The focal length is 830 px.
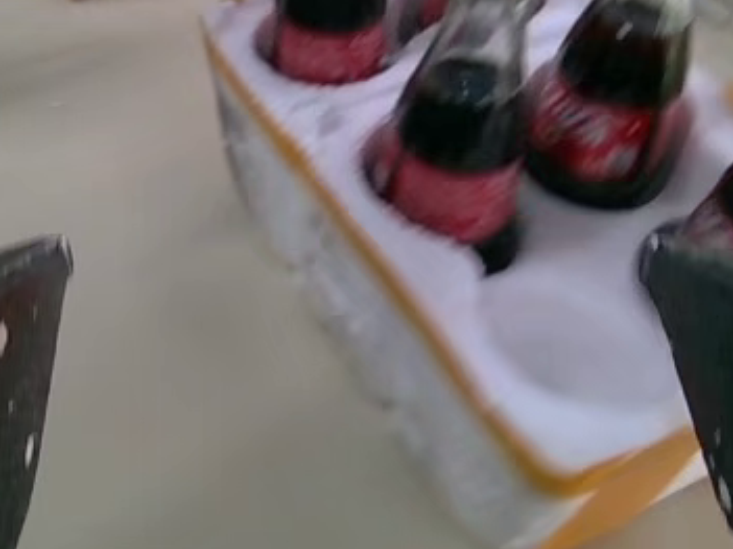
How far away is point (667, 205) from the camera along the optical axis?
1.138 feet

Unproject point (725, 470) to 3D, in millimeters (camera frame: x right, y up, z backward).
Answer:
(36, -20, -92)

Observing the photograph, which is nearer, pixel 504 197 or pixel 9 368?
pixel 9 368

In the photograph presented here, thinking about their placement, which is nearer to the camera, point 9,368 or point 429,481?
point 9,368

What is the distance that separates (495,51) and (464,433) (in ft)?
0.402

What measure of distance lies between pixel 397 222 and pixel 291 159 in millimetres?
53

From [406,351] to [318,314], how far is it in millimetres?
83

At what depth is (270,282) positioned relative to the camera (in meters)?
0.401

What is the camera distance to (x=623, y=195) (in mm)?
338

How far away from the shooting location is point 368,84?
1.140ft

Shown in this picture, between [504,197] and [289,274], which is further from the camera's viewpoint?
[289,274]

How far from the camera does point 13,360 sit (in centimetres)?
7.7

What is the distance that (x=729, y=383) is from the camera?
0.296 ft

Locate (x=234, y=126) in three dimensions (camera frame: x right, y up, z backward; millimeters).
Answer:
(-60, 68, -370)

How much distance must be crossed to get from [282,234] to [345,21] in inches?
3.94

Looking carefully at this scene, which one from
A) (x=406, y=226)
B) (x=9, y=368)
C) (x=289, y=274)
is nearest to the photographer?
(x=9, y=368)

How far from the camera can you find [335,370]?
0.374 metres

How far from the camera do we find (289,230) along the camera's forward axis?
364mm

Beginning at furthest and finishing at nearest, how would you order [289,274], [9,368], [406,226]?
[289,274] > [406,226] > [9,368]

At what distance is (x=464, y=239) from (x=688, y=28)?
0.109m

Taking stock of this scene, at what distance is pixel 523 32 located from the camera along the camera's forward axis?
26.3cm

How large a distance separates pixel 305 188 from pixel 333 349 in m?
0.089

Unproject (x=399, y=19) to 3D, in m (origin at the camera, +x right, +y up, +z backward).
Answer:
(0.015, 0.118, -0.379)
